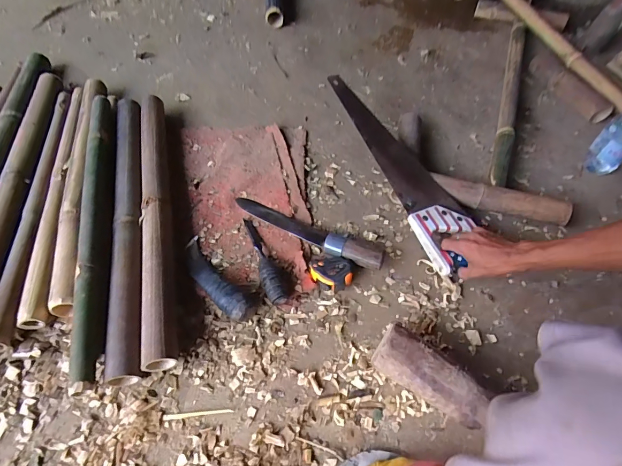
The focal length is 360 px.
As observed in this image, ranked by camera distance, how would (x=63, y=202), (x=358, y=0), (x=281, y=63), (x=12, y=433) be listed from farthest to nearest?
(x=358, y=0) → (x=281, y=63) → (x=63, y=202) → (x=12, y=433)

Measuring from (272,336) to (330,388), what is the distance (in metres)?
0.119

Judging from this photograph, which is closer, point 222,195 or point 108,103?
point 222,195

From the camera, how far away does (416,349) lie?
0.505 meters

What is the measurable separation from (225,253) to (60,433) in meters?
0.346

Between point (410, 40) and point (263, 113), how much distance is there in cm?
48.3

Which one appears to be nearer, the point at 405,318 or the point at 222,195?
the point at 405,318

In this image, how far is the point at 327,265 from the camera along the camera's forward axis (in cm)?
61.9

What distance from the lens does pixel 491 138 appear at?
31.75 inches

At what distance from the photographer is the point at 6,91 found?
0.891 metres

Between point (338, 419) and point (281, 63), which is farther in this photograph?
point (281, 63)

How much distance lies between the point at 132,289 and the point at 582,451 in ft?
1.933

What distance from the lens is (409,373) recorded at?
49.6 centimetres

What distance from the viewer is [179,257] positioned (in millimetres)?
631

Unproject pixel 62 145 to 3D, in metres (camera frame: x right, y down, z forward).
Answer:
(-0.529, -0.187, 0.771)

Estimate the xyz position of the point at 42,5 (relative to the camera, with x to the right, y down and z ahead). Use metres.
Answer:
(-0.917, -0.780, 1.236)

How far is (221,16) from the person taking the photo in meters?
1.243

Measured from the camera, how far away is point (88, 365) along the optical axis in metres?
0.495

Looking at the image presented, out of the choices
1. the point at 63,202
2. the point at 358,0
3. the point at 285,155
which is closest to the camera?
the point at 63,202

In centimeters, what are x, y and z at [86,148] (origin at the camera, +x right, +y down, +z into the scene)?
(-44.8, -17.0, 72.3)

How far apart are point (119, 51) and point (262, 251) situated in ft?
2.832

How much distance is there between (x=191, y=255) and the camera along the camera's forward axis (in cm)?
65.9

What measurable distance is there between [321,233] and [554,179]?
49.8 centimetres
